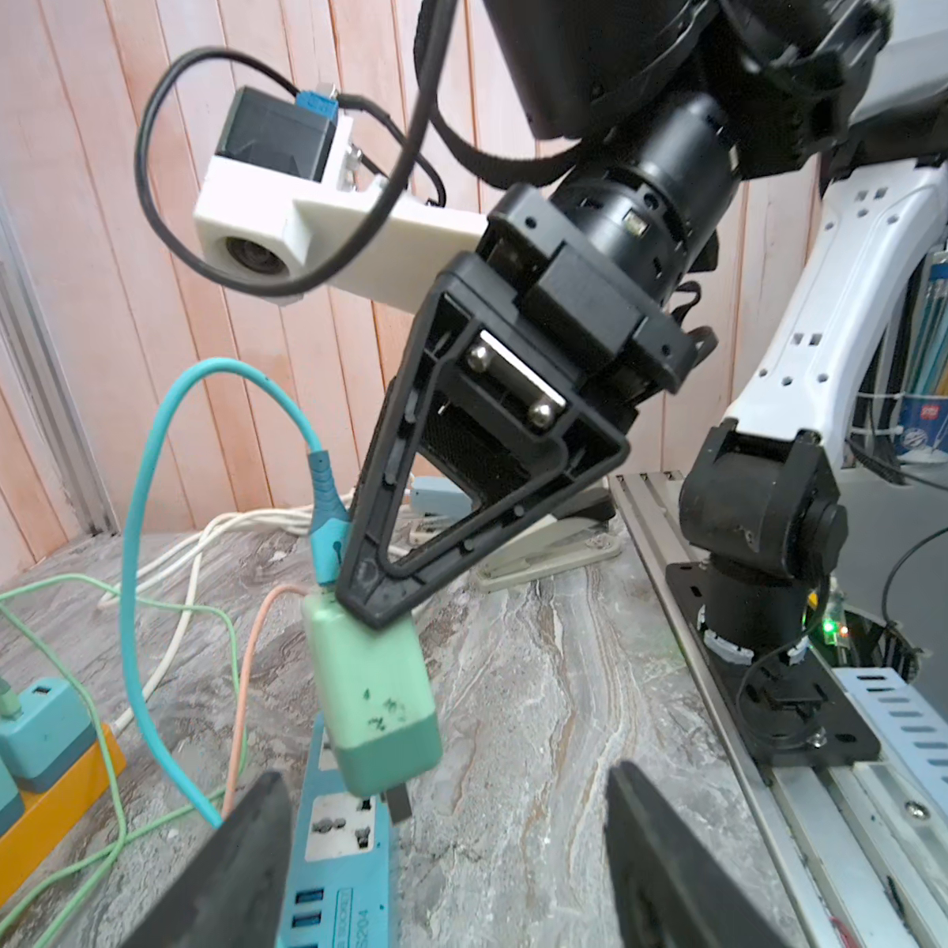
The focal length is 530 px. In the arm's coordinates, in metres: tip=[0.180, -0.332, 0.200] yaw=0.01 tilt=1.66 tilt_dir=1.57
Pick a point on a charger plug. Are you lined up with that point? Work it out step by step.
Charger plug: at (375, 706)
Where the gripper would land if lowered straight down: below the picture
Gap right in the picture ≈ -0.022 m
Gap up in the picture ≈ 0.037 m
Picture right, in the arm's axes = (cos(yaw), sin(yaw)) = (cos(0.01), sin(0.01)) = (1.000, 0.010)
Picture up, in the arm's axes = (-sin(yaw), cos(yaw)) = (-0.010, 1.000)
Move = gap right × picture right + gap up × picture up = -0.022 × (1.000, 0.010) + 0.037 × (-0.010, 1.000) = (-0.022, 0.037) m
Target = tip + move = (0.180, -0.332) + (-0.022, 0.037) = (0.158, -0.295) m
Length of the move = √((-0.022)² + 0.037²) = 0.043 m
Lined up (within 0.02 m)? 0.043 ≥ 0.02, so no
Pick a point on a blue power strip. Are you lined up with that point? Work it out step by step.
Blue power strip: at (339, 870)
Where the gripper would land if lowered straight down: below the picture
Gap right in the picture ≈ -0.076 m
Gap up in the picture ≈ 0.098 m
Picture right, in the arm's axes = (cos(yaw), sin(yaw)) = (cos(0.01), sin(0.01)) = (1.000, 0.010)
Picture up, in the arm's axes = (-sin(yaw), cos(yaw)) = (-0.010, 1.000)
Move = gap right × picture right + gap up × picture up = -0.076 × (1.000, 0.010) + 0.098 × (-0.010, 1.000) = (-0.077, 0.097) m
Target = tip + move = (0.180, -0.332) + (-0.077, 0.097) = (0.103, -0.235) m
Length of the move = √((-0.077)² + 0.097²) = 0.124 m
Lined up (within 0.02 m)? 0.124 ≥ 0.02, so no
